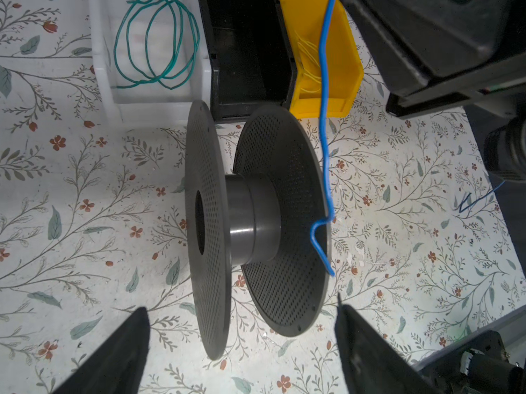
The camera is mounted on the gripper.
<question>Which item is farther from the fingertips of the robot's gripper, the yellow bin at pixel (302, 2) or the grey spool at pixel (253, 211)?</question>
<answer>the yellow bin</answer>
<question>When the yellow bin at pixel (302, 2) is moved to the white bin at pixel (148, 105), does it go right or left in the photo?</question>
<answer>left</answer>
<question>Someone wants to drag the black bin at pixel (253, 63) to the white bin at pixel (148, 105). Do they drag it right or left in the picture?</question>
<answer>left</answer>
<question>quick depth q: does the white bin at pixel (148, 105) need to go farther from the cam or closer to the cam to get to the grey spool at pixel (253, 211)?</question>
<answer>closer</answer>
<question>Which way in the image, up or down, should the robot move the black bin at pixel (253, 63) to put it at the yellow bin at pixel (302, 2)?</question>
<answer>up</answer>
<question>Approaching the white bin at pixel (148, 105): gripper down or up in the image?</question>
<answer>up</answer>
